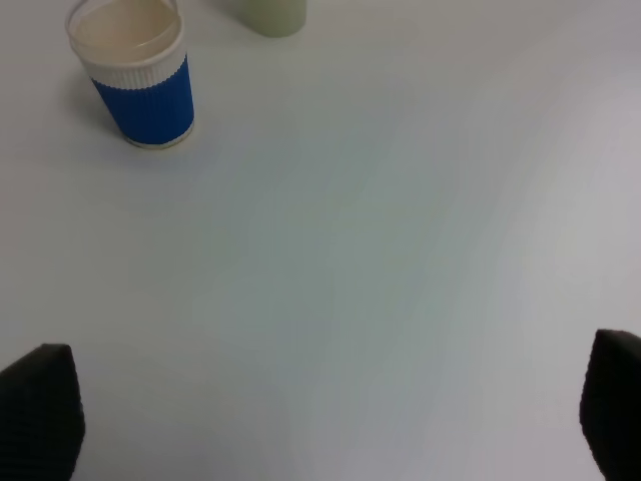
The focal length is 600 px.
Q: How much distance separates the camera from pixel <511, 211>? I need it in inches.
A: 16.7 inches
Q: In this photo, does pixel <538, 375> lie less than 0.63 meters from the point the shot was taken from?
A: yep
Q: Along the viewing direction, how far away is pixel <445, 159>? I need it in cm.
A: 45.5 centimeters
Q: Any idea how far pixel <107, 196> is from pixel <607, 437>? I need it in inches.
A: 15.3 inches
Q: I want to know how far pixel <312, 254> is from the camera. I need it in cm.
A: 40.4 centimeters
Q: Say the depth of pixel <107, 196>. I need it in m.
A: 0.438 meters
